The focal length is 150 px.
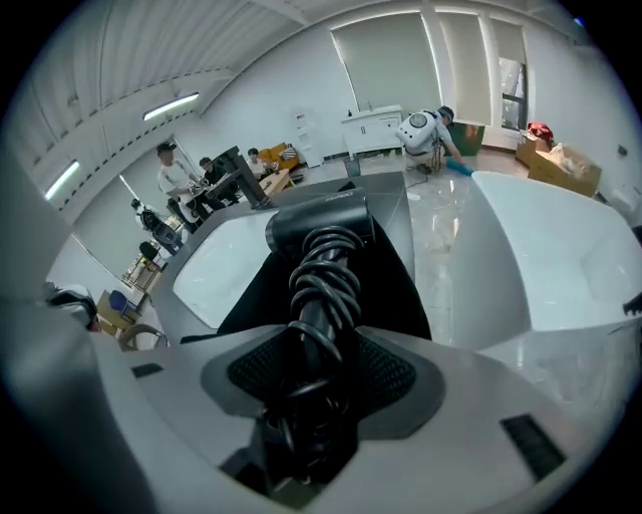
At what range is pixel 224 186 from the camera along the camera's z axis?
0.327m

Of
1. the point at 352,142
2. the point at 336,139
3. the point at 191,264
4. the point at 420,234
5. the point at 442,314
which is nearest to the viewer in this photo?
the point at 191,264

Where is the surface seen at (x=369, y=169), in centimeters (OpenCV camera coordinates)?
(76.4, -132.6, 216.4)

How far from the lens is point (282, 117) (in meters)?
2.632

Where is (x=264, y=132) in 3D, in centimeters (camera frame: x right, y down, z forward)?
(-139.7, -292.6, 295.5)

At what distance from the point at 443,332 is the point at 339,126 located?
3599 millimetres

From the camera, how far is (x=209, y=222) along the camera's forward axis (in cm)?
59.9

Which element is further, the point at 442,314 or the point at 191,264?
the point at 442,314

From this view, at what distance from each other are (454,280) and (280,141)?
13.501 feet

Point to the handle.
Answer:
[321, 285]

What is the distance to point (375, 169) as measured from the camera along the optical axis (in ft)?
6.924

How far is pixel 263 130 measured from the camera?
2917 mm

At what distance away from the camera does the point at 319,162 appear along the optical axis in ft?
10.059

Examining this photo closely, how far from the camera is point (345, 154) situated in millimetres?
2989

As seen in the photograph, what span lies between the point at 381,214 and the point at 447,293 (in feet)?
2.966

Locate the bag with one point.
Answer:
(569,161)

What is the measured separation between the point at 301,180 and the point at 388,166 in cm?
163.5

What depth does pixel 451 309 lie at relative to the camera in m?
0.668

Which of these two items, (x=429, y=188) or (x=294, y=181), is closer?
(x=429, y=188)
